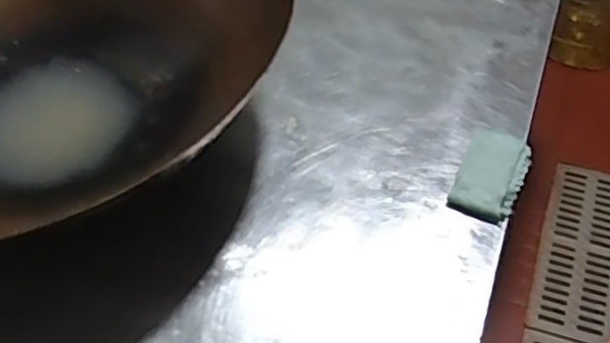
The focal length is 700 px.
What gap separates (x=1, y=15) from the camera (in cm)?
100.2

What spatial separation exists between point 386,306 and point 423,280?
0.050m

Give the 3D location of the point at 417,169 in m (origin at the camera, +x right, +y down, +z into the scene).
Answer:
(0.139, -0.002, 0.852)

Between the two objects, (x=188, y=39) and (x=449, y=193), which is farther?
(x=188, y=39)

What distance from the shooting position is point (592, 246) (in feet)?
5.382

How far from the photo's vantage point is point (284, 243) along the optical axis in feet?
2.651

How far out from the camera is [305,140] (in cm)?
89.8

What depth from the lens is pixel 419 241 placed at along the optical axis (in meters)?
0.798

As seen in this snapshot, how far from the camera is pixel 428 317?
751 mm

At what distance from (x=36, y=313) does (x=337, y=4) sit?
0.566 metres

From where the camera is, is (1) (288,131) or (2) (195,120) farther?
(1) (288,131)

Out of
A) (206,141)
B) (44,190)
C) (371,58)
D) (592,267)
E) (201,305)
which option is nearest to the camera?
(206,141)

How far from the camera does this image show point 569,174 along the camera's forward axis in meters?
1.740

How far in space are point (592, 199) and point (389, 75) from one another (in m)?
0.977

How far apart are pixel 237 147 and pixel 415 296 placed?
283mm

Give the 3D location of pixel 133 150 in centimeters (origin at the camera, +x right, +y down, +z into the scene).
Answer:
(-19.2, -2.6, 85.0)

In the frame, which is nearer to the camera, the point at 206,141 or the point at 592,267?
the point at 206,141

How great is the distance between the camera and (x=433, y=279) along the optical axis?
2.519 feet

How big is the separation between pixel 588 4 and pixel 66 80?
4.742 feet

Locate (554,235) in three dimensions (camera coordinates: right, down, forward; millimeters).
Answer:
(611, 160, 1662)

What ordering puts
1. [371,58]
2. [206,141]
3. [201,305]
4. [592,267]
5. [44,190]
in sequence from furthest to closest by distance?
[592,267] > [371,58] > [44,190] > [201,305] > [206,141]

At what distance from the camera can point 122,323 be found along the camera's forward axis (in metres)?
0.759

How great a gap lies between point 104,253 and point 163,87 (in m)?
0.236
